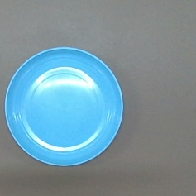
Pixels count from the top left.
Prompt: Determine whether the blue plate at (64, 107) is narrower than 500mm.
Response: yes

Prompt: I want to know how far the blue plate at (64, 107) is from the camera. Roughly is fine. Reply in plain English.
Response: It's roughly 553mm from the lens.

